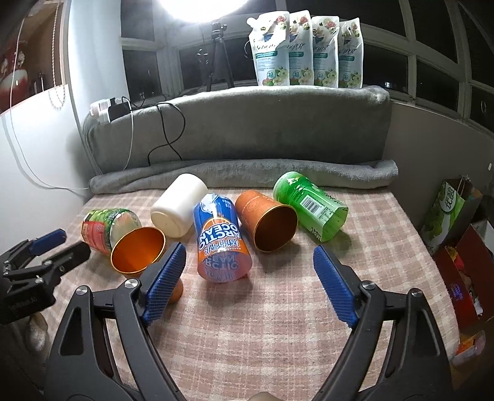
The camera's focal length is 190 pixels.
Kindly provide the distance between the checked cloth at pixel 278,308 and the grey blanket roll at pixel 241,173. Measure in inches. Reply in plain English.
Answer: The distance of the checked cloth from the grey blanket roll is about 10.7 in.
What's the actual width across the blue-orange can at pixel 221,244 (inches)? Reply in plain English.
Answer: The real-world width of the blue-orange can at pixel 221,244 is close to 2.2 in.
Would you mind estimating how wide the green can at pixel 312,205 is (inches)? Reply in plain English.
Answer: The width of the green can at pixel 312,205 is 2.1 in.
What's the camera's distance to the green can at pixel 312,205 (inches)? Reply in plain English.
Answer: Measured from the camera, the green can at pixel 312,205 is 9.9 in away.
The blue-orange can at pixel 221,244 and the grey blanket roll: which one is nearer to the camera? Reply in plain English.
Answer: Comparing the blue-orange can at pixel 221,244 with the grey blanket roll, the nearer to the camera is the blue-orange can.
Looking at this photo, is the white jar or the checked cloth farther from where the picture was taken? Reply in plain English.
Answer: Of the white jar and the checked cloth, the camera is farther from the white jar.
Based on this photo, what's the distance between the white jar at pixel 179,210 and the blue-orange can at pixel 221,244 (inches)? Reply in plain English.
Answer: Going straight from the white jar to the blue-orange can at pixel 221,244 covers 4.2 in.
